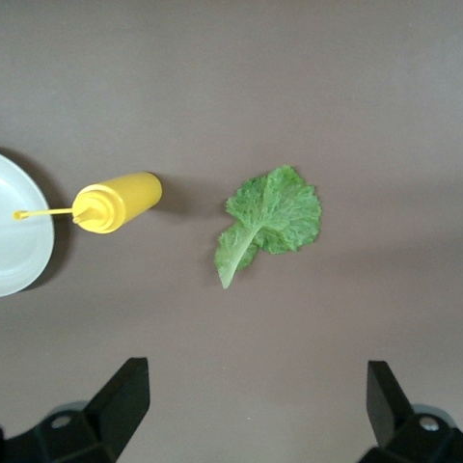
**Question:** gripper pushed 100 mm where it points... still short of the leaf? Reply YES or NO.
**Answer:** YES

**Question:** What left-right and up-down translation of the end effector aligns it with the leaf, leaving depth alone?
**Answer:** 2 mm to the right, 52 mm up

